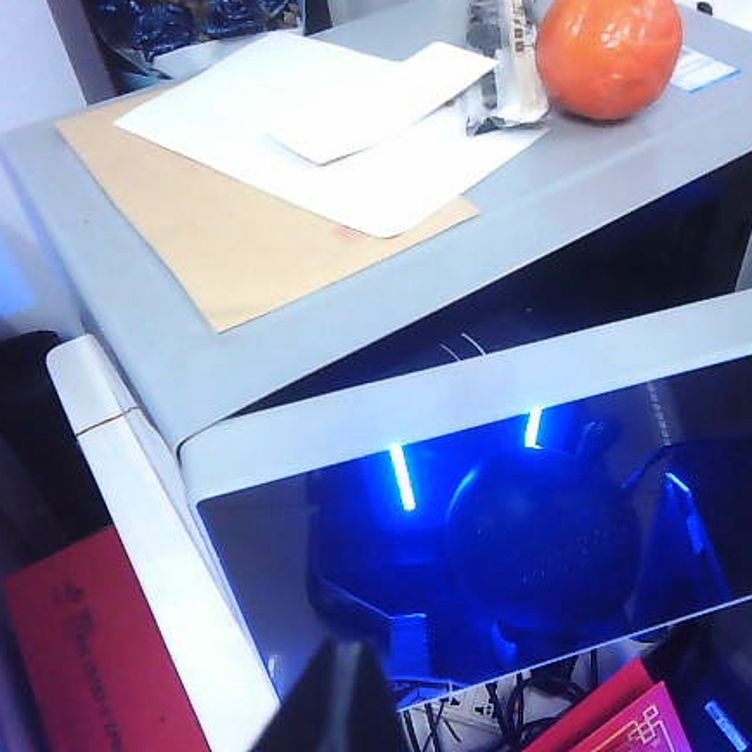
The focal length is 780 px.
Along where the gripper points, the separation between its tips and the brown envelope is 11.2 in.
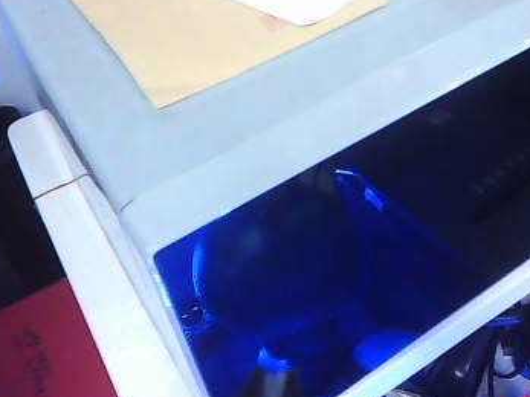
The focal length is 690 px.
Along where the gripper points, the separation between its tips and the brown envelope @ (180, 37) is 11.1 in.
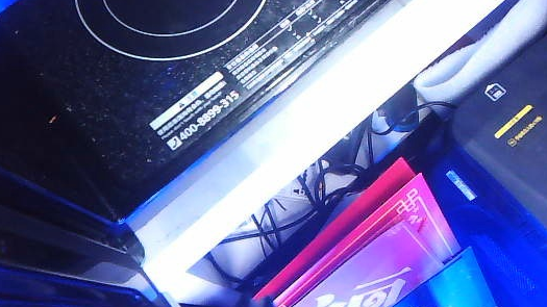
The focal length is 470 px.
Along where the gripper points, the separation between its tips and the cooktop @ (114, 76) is 10.0 in.
